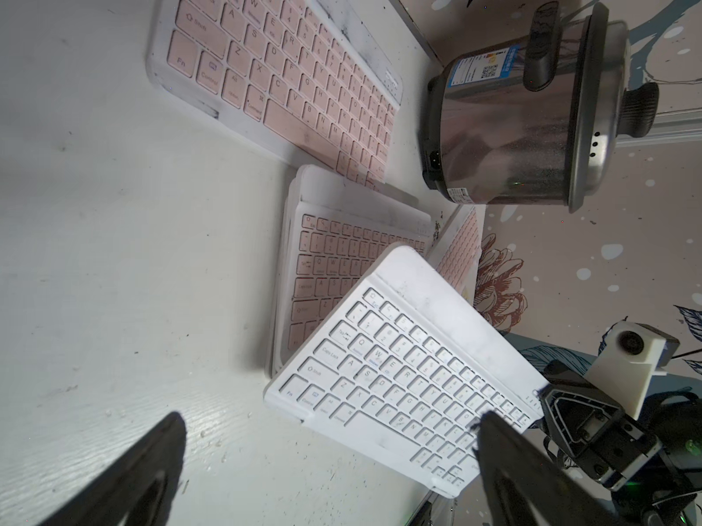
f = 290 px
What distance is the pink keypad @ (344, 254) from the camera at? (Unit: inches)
About 10.6 inches from the camera.

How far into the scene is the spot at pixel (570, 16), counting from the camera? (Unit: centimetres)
Around 30.8 centimetres.

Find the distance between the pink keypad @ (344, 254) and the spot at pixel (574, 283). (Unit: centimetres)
Close to 62.6 centimetres.

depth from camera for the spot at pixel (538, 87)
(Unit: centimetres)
About 30.7 centimetres from the camera.

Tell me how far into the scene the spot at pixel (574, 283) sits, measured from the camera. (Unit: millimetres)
The camera is 667 millimetres from the spot at pixel (574, 283).

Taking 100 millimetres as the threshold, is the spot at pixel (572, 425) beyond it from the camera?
yes

